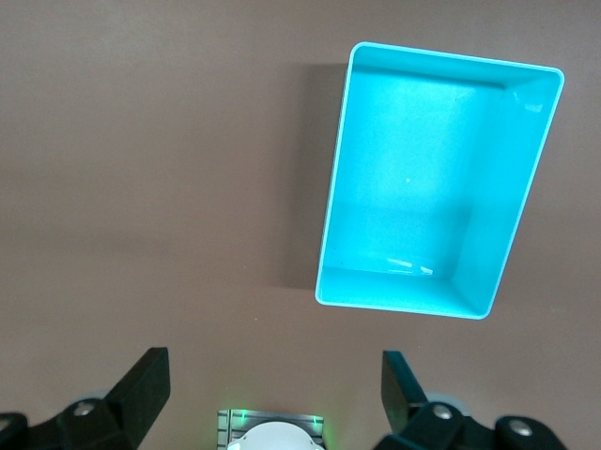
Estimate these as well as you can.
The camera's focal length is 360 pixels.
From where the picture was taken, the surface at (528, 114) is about 0.43 m away.
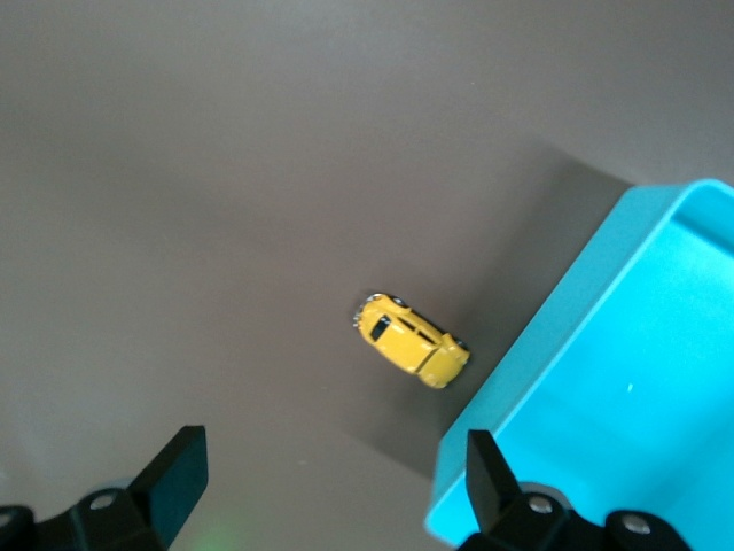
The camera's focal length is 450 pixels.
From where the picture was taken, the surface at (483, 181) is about 0.37 m away.
